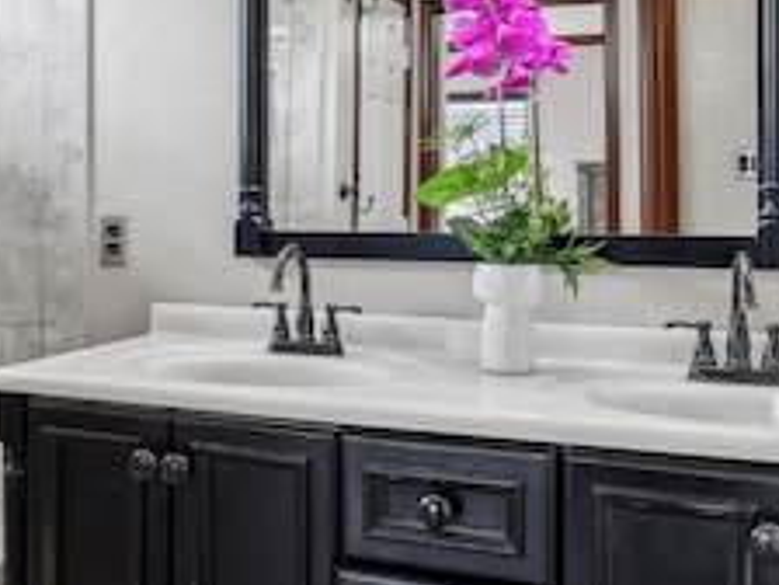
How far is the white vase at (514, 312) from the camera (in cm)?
178.5
